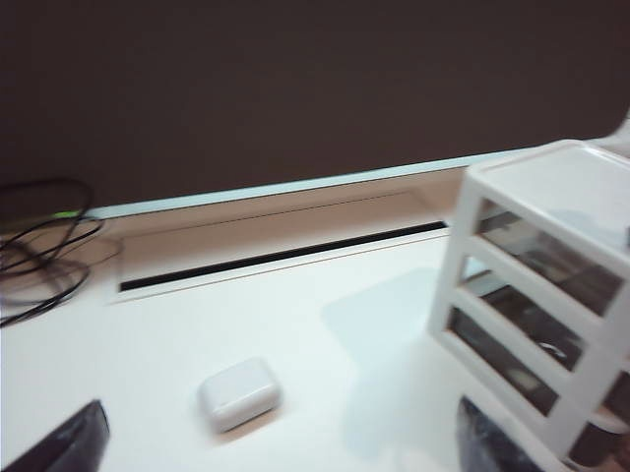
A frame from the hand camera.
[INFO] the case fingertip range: 24.3 cm
